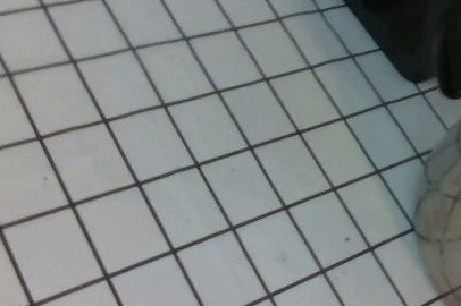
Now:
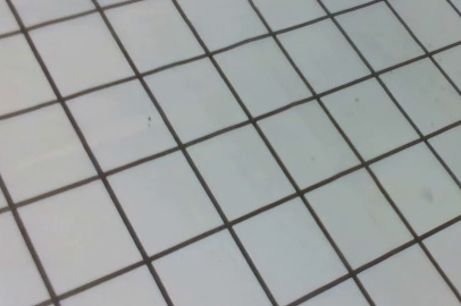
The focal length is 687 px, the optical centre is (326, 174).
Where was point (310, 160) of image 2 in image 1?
[186, 222]
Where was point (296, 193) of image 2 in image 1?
[170, 251]
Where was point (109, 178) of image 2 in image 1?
[5, 231]
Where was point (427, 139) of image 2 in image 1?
[288, 209]
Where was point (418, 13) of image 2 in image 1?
[294, 94]
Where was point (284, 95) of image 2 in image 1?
[169, 162]
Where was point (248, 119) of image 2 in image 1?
[134, 182]
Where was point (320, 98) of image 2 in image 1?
[201, 166]
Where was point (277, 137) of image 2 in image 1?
[159, 200]
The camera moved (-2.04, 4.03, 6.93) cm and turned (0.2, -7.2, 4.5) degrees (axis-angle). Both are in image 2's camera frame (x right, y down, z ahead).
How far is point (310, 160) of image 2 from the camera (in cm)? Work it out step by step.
Match in image 1: (186, 222)
Lens distortion: small
Corrected for the turn = (186, 222) rotated by (-0.2, 7.2, -4.5) degrees = (278, 231)
Parallax in y = 231 - 160 = 71 px
Pixels from centre = 231 - 174 = 57 px
Depth = (focal length * move down - pixels from centre * move ahead) / parallax = (687 * 4.03 - 57 * 6.93) / 71 = (2768.61 - 395.01) / 71 = 2373.6 / 71 = 33.4 cm
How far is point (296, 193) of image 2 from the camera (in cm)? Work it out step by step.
Match in image 1: (170, 251)
Lens distortion: small
Corrected for the turn = (170, 251) rotated by (-0.2, 7.2, -4.5) degrees = (265, 260)
Parallax in y = 260 - 193 = 67 px
Pixels from centre = 260 - 174 = 86 px
Depth = (focal length * move down - pixels from centre * move ahead) / parallax = (687 * 4.03 - 86 * 6.93) / 67 = (2768.61 - 595.98) / 67 = 2172.63 / 67 = 32.4 cm
